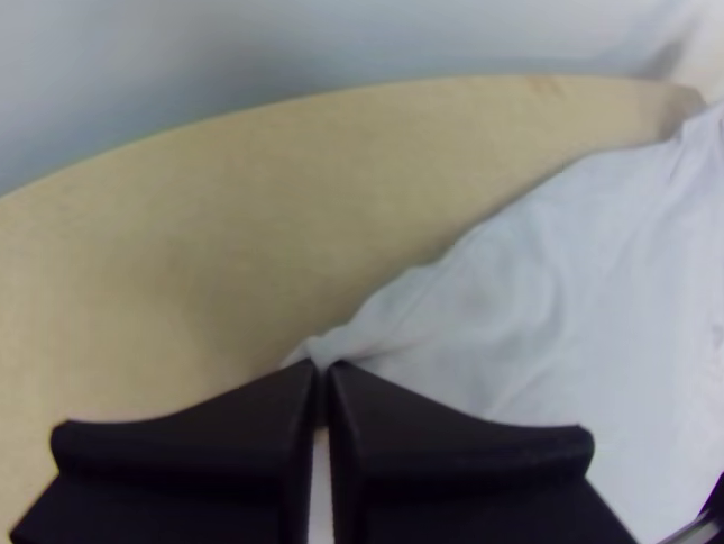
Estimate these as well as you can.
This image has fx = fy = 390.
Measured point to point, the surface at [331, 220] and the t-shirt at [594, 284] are 0.15 m apart.
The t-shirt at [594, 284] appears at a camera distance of 0.19 m.
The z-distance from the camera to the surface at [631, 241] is 0.21 m.
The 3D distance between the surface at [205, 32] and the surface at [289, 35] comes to 0.05 m.
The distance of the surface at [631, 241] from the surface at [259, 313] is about 0.23 m.
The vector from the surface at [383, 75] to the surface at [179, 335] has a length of 0.23 m.
